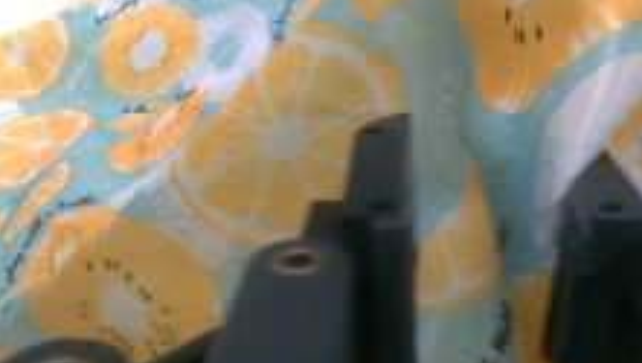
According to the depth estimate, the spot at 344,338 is 6.7 cm from the camera.
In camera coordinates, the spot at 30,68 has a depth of 33.6 cm.
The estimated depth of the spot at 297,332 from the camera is 6.8 cm.
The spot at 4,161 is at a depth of 30.7 cm.
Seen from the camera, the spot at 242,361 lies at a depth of 6.5 cm.
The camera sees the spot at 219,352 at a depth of 6.6 cm.
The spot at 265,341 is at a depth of 6.7 cm.
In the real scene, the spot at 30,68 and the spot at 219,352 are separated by 30.7 cm, point to point.
